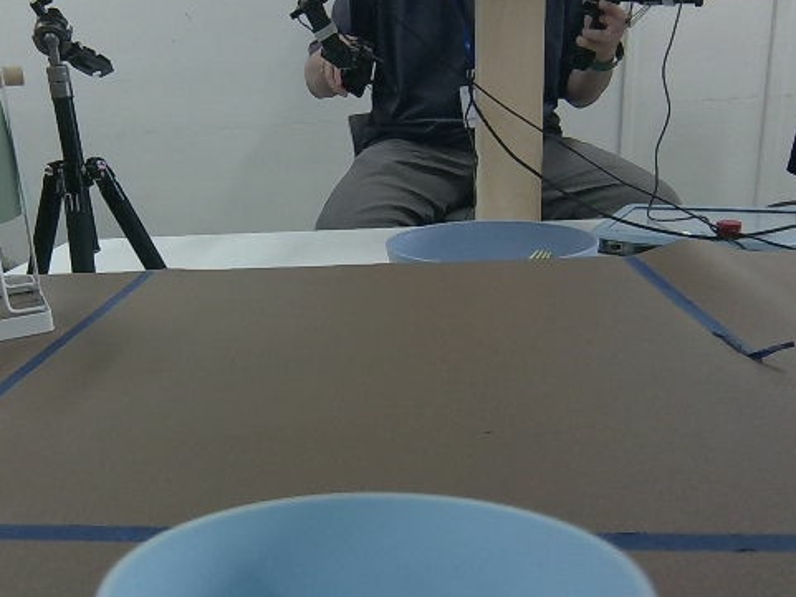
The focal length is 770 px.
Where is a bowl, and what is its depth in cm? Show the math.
Location: (460, 242)
Edge pixels: (386, 245), (592, 235)
Size in pixels = √((592 − 386)² + (245 − 235)²) = 206 px
True size ≈ 19.7 cm
Depth = focal length × true size ÷ size in pixels = 770 × 19.7 ÷ 206 = 73.6 cm
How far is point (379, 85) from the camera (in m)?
1.627
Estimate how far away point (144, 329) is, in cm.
51.7
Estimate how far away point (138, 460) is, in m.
0.338
